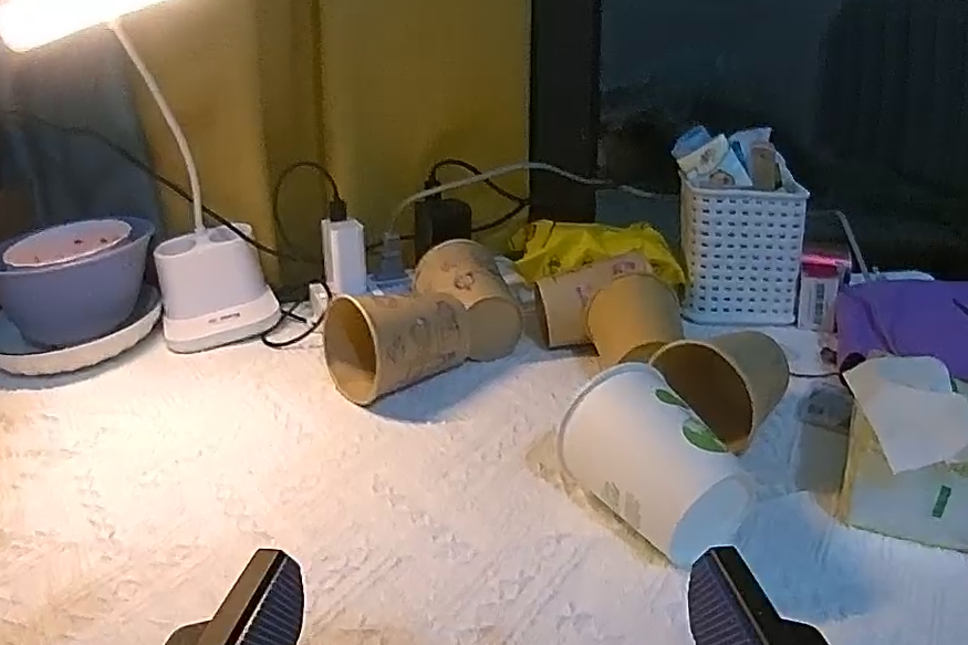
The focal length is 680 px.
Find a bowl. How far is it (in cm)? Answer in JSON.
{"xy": [66, 303], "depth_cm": 46.5}
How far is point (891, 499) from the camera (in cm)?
29.9
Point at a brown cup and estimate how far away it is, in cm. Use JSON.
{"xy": [381, 343], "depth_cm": 41.9}
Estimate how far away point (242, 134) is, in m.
0.524
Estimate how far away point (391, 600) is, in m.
0.293
